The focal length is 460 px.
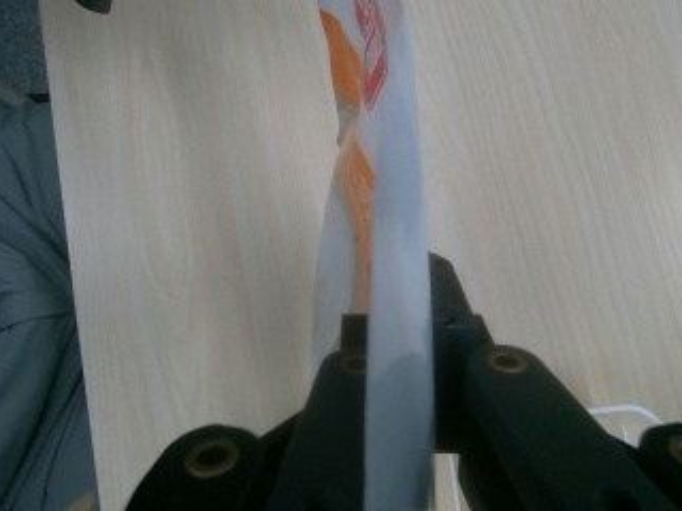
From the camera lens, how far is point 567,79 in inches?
13.84

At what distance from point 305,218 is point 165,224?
9.4cm

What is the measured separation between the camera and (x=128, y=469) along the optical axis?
293 mm

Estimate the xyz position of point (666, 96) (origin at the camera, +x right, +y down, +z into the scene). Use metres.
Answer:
(0.259, -0.127, 0.355)

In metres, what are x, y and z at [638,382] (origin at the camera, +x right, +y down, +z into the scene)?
(0.214, 0.091, 0.321)

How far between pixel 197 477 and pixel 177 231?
281 mm

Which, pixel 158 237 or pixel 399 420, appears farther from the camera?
pixel 158 237

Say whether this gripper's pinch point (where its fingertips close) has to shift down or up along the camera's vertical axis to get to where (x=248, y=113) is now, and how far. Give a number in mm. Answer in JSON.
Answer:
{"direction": "up", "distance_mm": 107}

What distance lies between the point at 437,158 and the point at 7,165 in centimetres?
32.9

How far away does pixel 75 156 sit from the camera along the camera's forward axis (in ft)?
1.053

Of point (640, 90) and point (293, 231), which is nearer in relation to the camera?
point (293, 231)

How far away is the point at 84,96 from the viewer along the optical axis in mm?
327

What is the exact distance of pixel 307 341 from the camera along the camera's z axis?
1.022ft

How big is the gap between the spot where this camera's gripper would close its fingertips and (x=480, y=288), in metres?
0.229

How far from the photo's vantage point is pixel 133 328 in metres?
0.306

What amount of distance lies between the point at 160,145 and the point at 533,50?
0.949 ft

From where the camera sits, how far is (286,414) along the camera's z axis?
0.304 m

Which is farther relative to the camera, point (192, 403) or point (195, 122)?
point (195, 122)

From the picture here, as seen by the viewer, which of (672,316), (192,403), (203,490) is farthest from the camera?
(672,316)

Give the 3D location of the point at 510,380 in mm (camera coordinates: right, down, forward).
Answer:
(25, 19, 68)

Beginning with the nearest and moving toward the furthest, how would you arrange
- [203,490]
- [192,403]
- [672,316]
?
[203,490] → [192,403] → [672,316]

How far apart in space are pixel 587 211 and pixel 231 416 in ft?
0.954

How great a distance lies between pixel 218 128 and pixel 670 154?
344mm

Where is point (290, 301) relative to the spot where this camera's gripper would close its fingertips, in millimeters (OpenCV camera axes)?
(-48, 24, 203)

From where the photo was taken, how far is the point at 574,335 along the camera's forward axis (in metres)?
0.323

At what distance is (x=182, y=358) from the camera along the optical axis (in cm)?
30.5

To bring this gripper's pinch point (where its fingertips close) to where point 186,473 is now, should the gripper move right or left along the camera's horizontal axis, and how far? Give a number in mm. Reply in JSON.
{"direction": "left", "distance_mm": 33}
